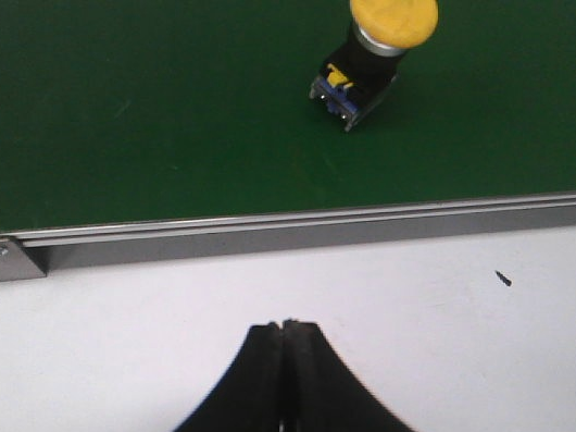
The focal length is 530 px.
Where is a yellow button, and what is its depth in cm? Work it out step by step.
Pixel: (403, 24)
Edge pixels: (359, 24), (436, 24)
Size in the image = 436 - 359 = 77 px
True size ~ 3.3 cm
Distance = focal length * true size / size in the image = 530 * 3.3 / 77 = 22.7 cm
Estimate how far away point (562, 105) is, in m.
0.31
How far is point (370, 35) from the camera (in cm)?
23.0
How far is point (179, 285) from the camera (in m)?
0.31
